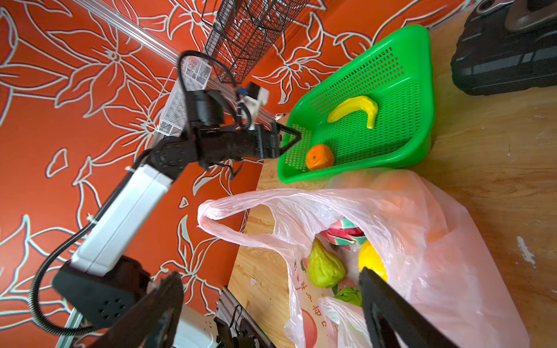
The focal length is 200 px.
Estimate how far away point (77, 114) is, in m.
0.607
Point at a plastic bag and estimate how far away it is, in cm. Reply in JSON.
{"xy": [420, 231], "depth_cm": 21.1}
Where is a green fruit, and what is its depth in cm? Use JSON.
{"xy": [325, 268], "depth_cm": 36.3}
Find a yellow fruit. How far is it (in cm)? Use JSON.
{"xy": [370, 260], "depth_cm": 28.7}
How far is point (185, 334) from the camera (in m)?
0.394
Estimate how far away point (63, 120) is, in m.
0.588
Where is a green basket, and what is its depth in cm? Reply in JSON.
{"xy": [389, 73], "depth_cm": 43.2}
